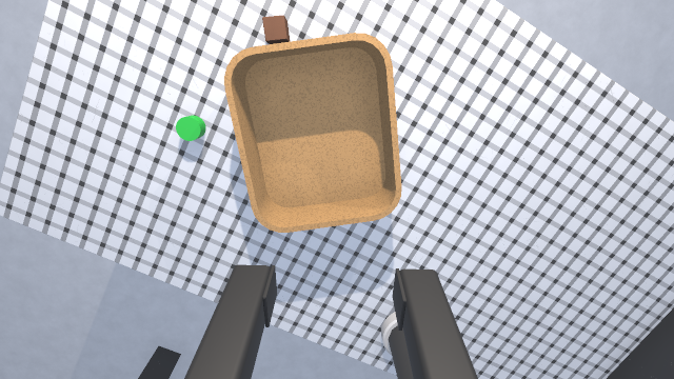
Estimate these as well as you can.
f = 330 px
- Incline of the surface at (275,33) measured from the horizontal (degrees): 0
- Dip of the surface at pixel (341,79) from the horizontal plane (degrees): 0
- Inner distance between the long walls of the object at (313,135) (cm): 17.0
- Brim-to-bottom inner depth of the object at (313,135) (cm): 7.0
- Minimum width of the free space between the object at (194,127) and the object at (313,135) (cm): 5.7
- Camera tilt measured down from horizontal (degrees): 72
